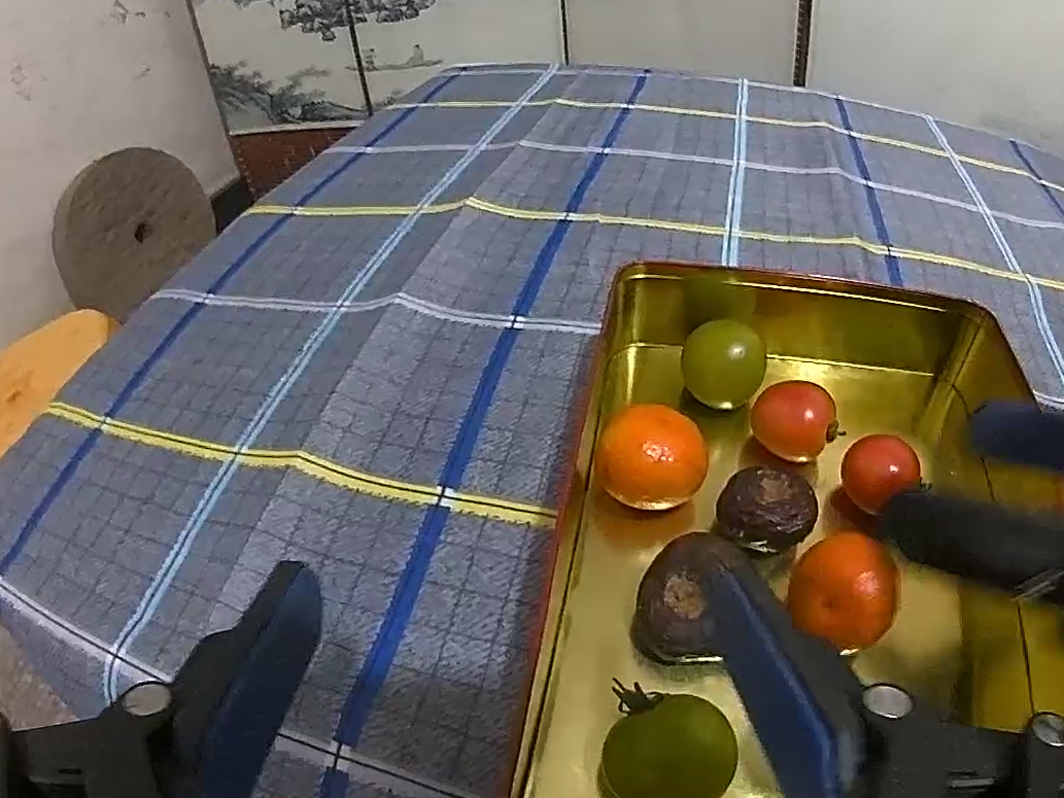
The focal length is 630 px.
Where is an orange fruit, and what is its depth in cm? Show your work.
Pixel: (652, 450)
Edges: (651, 404), (651, 510)
Span in the image = 510 - 404 = 106 px
Actual span ≈ 3.7 cm
Depth = focal length × actual span / span in the image = 630 × 3.7 / 106 = 22.0 cm
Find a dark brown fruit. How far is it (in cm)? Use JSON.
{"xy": [766, 506], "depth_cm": 19.9}
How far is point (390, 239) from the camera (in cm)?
38.7
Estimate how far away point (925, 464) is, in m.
0.227
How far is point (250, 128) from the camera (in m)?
1.510
